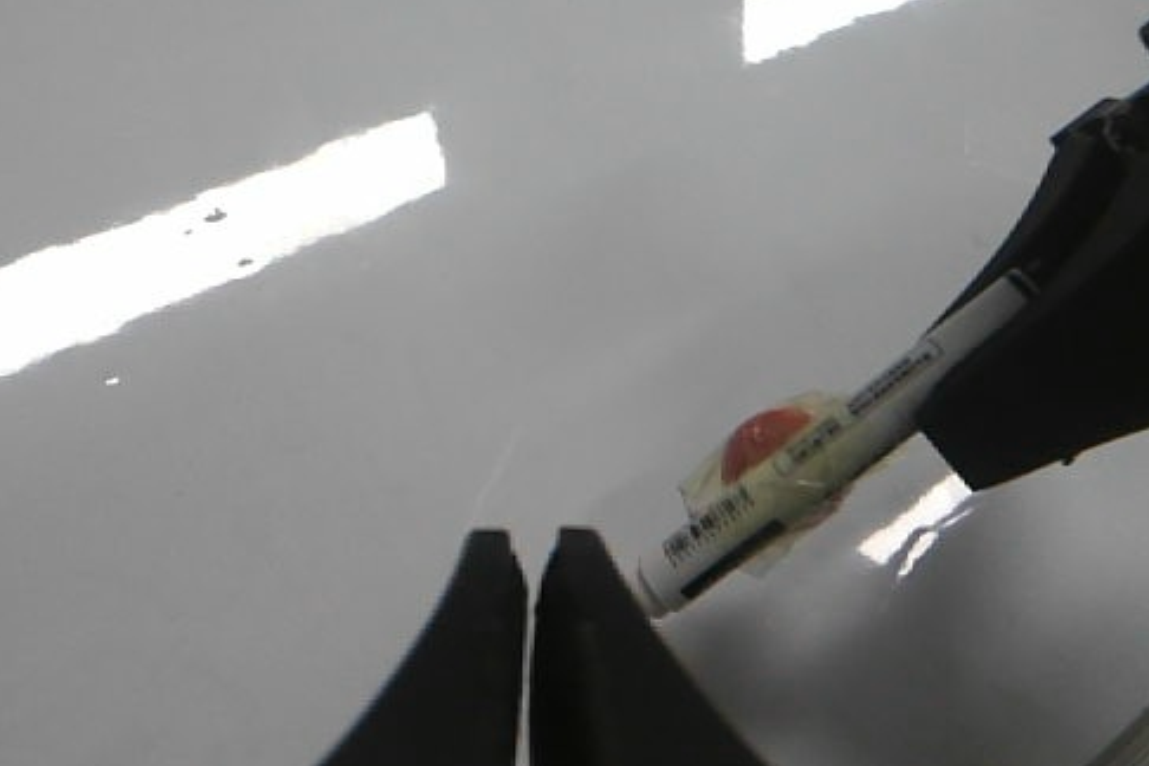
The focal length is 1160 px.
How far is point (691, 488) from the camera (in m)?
0.27
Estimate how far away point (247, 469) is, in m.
0.29
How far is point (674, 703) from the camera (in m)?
0.08
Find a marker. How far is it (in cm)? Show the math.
Location: (752, 495)
Edge pixels: (802, 398), (860, 475)
Size in pixels = sqrt((860 - 802)^2 + (475 - 398)^2) = 96 px
Real size: about 2.2 cm
Depth = focal length * real size / size in pixels = 1160 * 2.2 / 96 = 26.6 cm
